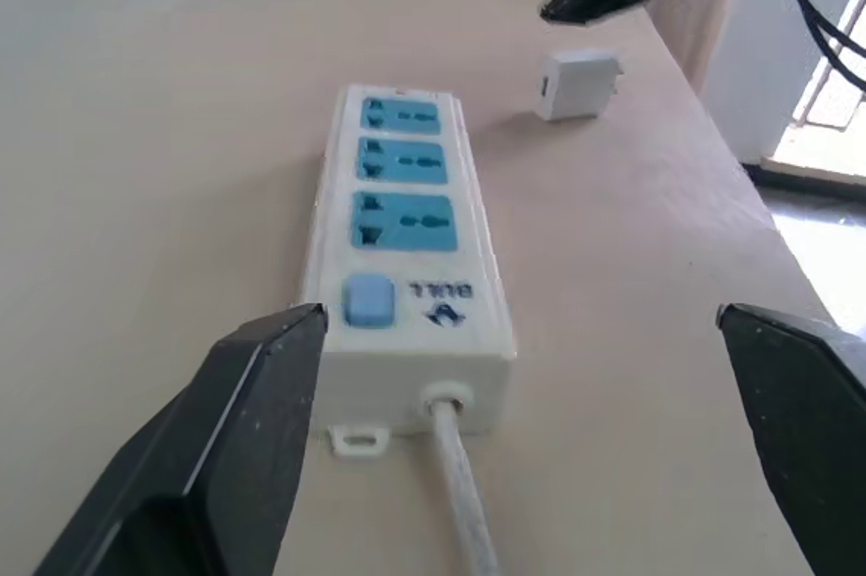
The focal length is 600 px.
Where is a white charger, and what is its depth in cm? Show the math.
Position in the image: (581, 81)
Edges: (579, 51), (579, 116)
Span in pixels = 116 - 51 = 65 px
Physical span ≈ 3.7 cm
Depth = focal length · physical span / span in pixels = 600 · 3.7 / 65 = 34.2 cm
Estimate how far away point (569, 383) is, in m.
0.19
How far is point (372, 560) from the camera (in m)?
0.14
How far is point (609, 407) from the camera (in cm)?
18.5
